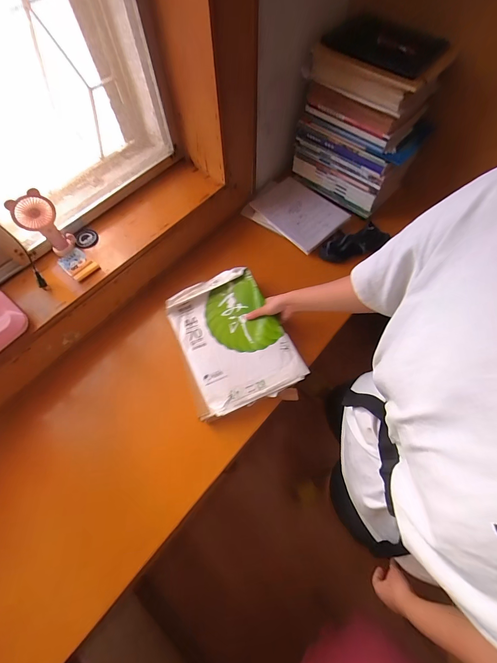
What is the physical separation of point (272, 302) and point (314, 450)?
912 millimetres

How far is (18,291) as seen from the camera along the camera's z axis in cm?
69.9

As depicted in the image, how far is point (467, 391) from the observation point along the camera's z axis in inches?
9.41

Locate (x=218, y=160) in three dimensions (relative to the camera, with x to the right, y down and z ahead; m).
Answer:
(-0.083, -0.466, 0.784)

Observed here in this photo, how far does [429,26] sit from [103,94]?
2.721 feet

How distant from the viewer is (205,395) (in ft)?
2.20

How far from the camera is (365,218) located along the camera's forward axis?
0.92 m

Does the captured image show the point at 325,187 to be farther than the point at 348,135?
Yes

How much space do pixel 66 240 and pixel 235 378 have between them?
0.53 meters

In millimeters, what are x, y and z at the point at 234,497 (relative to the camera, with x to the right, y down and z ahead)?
(-60, 716, 1245)

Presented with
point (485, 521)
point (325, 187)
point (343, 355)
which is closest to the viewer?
point (485, 521)

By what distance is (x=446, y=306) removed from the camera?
27.6 cm

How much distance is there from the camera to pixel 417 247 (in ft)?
1.13

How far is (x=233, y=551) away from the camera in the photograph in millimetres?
1173

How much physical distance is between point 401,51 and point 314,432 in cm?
130.3

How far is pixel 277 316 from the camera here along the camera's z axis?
0.71 m

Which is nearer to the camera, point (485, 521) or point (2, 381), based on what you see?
point (485, 521)

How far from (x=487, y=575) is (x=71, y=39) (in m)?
1.18

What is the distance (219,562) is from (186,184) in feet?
4.54

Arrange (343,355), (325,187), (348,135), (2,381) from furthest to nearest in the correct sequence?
(343,355), (325,187), (348,135), (2,381)

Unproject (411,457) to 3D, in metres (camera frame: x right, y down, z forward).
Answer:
(0.172, 0.133, 0.304)

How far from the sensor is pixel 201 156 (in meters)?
0.81
